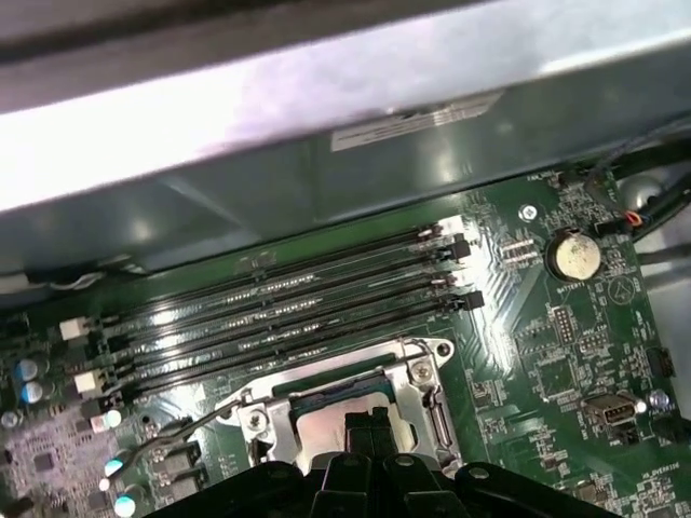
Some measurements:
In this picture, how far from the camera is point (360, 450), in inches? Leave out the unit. 4.9
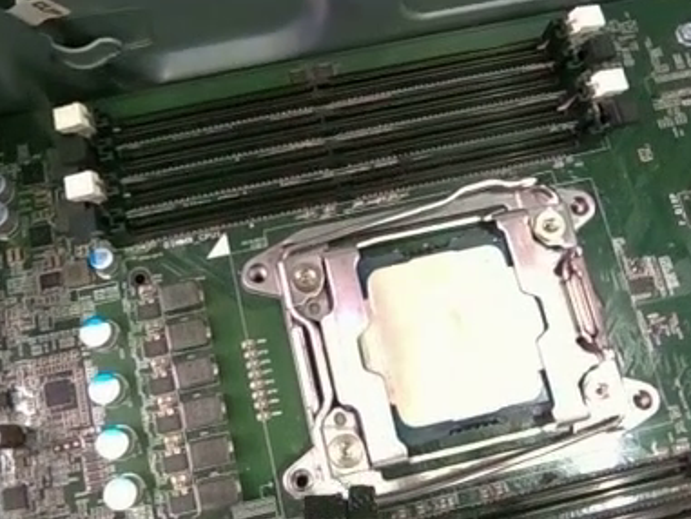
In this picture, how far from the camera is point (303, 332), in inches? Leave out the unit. 7.6
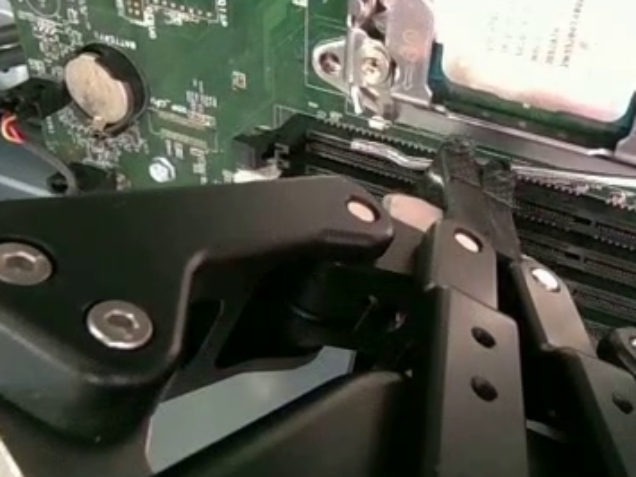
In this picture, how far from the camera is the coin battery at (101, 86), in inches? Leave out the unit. 7.7
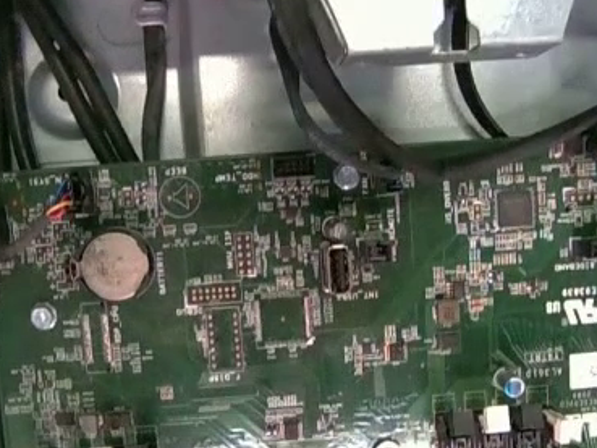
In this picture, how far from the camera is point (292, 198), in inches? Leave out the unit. 7.7
